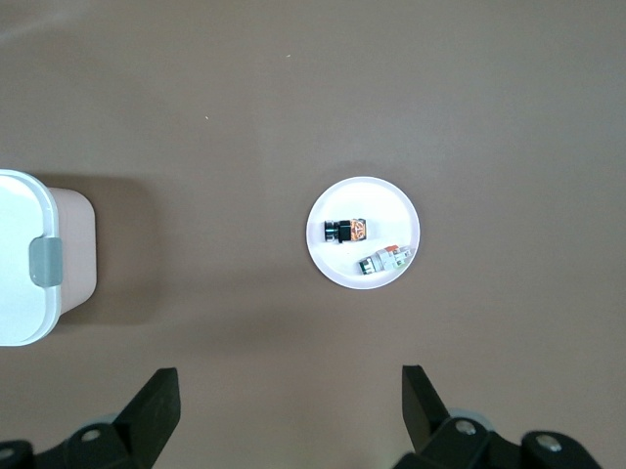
<question>Give me the width of the small white plate, please. [m]</question>
<answer>0.186 m.</answer>
<question>Find the real distance, not the image one, between the white lidded box near (24, 259) and the orange switch near (346, 230). [m]</question>
<answer>0.450 m.</answer>
<question>Which one's further back, the small white plate or the white lidded box?</question>
<answer>The small white plate.</answer>
<question>How far is the orange switch from me, looking through this camera? [m]</question>
<answer>0.612 m.</answer>
